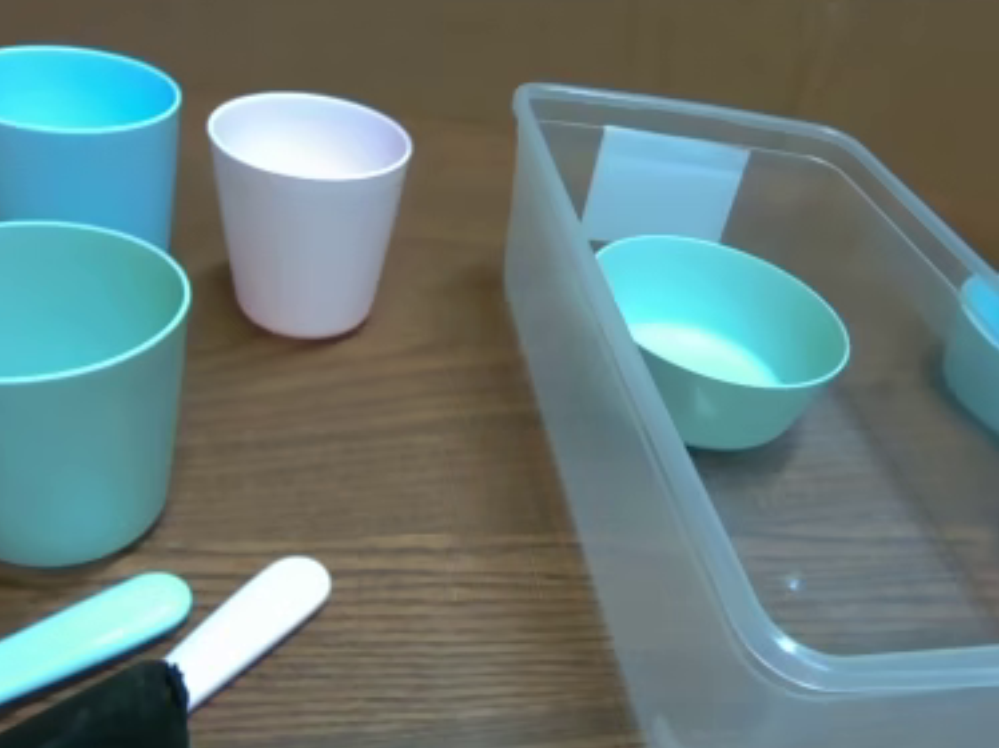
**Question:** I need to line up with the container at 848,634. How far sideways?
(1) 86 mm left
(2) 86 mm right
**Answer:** 2

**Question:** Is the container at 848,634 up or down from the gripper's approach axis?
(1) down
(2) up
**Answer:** 1

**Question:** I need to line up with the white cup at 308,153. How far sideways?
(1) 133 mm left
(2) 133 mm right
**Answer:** 1

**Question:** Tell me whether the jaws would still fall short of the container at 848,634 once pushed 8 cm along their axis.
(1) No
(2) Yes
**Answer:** 2

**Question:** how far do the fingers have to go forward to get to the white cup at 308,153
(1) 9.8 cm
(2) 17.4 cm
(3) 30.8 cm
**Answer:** 3

